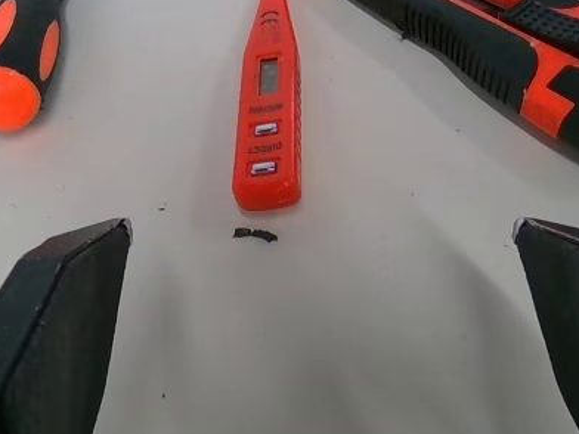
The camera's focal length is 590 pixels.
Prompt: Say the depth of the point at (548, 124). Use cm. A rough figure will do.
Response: 15

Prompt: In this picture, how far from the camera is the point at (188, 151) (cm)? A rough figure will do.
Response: 17

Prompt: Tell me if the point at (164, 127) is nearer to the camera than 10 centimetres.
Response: No.

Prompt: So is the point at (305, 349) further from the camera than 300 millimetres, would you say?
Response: No.

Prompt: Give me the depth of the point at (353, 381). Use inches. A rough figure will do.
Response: 5

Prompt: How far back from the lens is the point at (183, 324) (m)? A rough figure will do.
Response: 0.14

